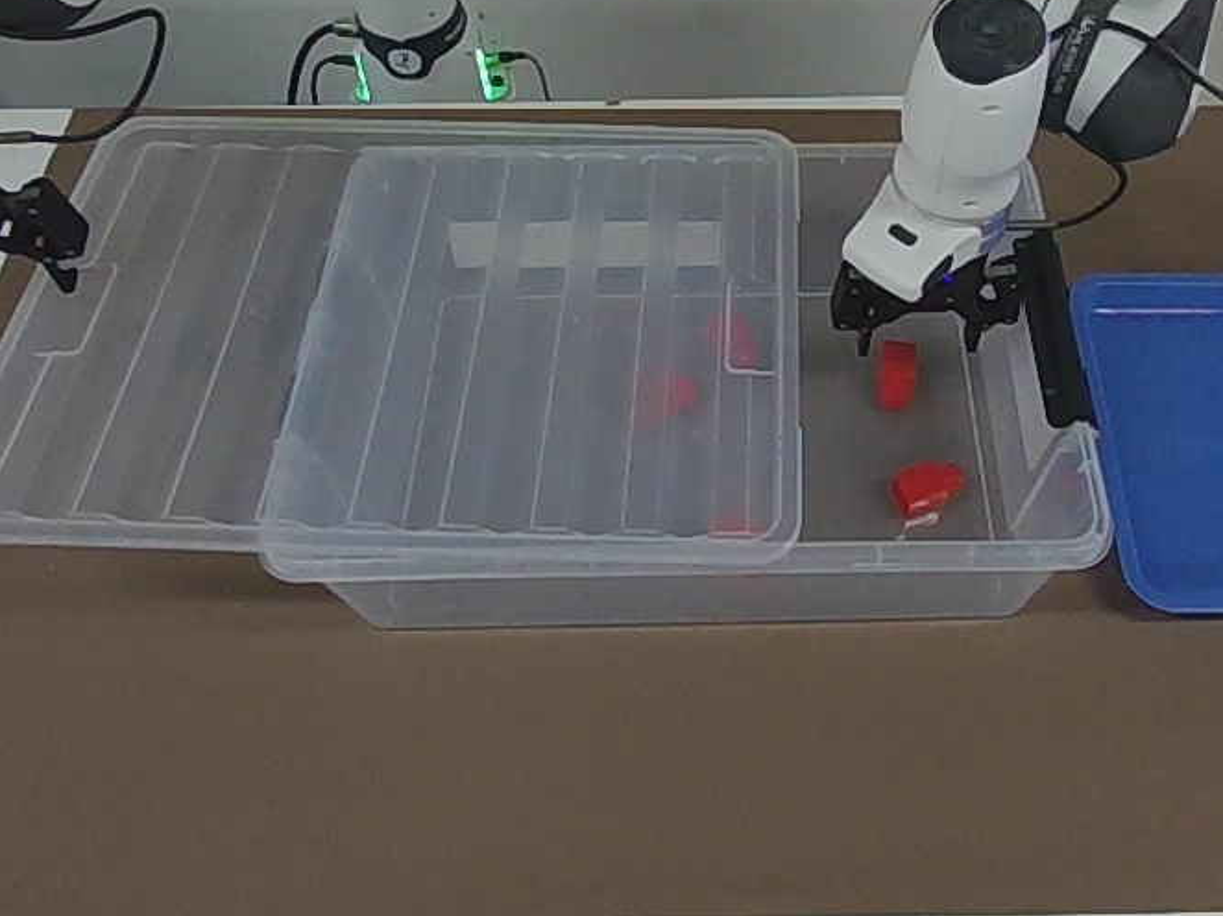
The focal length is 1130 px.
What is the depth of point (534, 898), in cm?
78.9
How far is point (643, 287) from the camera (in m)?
0.88
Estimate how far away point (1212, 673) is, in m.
0.89
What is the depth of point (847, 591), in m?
0.92
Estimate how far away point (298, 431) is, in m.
0.80
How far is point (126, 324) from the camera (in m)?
0.84
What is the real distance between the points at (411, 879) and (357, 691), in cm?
14.8
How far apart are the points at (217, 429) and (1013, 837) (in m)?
0.64
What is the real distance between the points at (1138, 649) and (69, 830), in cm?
80.5
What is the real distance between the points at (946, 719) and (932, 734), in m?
0.02
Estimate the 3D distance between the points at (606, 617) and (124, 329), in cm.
42.3
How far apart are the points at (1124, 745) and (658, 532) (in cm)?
39.9
